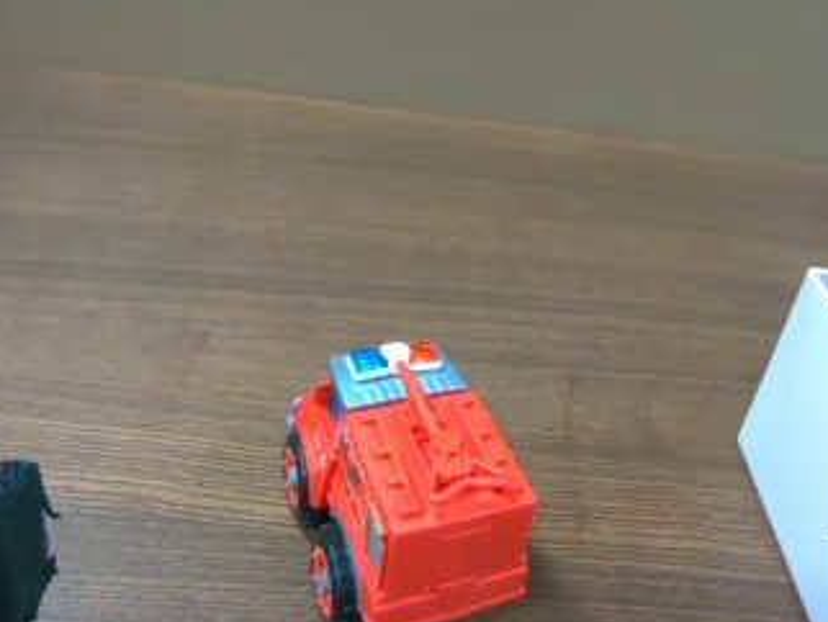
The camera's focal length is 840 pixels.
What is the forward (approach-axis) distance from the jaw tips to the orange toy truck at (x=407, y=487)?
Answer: The orange toy truck at (x=407, y=487) is 10.1 centimeters ahead.
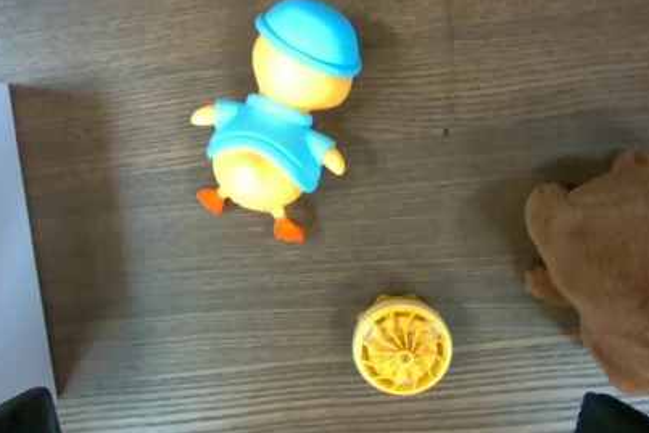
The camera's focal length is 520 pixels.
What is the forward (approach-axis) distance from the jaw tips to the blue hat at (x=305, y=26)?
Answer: The blue hat at (x=305, y=26) is 17.9 centimeters ahead.
